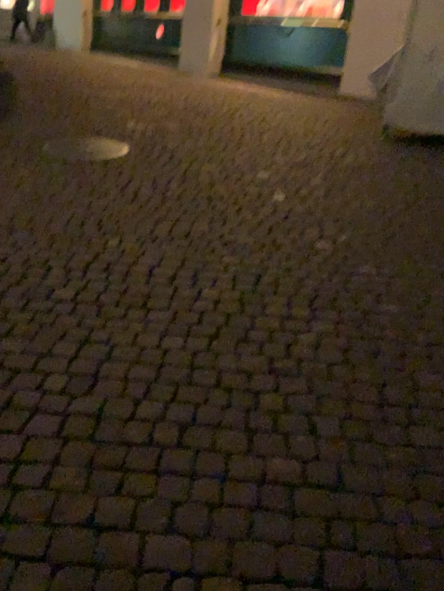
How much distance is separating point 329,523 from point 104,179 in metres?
3.31

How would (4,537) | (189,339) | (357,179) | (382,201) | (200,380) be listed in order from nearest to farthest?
(4,537), (200,380), (189,339), (382,201), (357,179)

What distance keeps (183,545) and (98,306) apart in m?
1.33

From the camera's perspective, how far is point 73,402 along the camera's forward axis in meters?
1.97

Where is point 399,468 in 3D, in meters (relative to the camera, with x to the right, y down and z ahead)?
(0.53, 0.52, 1.79)

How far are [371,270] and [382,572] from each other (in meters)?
1.91

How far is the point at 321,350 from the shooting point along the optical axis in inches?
92.3

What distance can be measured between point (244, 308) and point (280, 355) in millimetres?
400

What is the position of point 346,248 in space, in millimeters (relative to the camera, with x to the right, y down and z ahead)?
(710, -268, 3382)

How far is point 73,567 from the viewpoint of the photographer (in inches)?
55.0

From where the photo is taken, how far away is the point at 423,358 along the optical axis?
2.33 m

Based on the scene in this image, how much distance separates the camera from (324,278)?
2.97 m

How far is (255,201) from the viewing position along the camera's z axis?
12.9 ft

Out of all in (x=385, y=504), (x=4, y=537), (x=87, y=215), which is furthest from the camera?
(x=87, y=215)

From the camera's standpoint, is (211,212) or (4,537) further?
(211,212)

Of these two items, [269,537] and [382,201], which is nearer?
[269,537]

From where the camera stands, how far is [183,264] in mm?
3015

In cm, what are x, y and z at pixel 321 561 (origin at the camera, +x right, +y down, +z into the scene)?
(24, 65, 142)

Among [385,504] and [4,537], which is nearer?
[4,537]

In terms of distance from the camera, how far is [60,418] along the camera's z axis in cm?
190

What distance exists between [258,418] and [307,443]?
7.2 inches

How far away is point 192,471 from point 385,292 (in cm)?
152

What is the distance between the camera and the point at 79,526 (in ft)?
4.97
